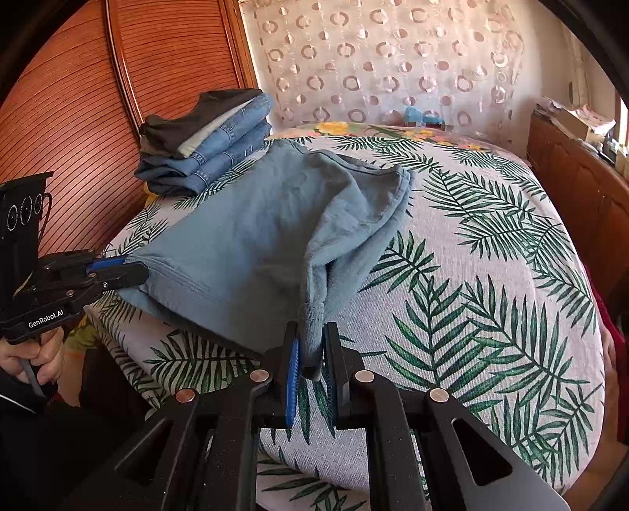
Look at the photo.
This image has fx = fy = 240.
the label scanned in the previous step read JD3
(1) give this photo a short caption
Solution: a gripper holds a rumpled garment over a bed beside a small stack of folded clothes.
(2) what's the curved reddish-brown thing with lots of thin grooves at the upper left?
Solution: a wooden headboard
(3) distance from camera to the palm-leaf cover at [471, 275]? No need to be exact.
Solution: 196mm.
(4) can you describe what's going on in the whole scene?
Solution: a black two-fingered gripper is reaching over a bed and seems to be handling a piece of cloth. some folded clothes are stacked near the wooden headboard, and a hand is holding a device at the left. there's a patterned curtain at the back and wooden furniture on the right.
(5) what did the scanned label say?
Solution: the label said JD3.
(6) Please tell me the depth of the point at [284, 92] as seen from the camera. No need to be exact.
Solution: 1757mm.
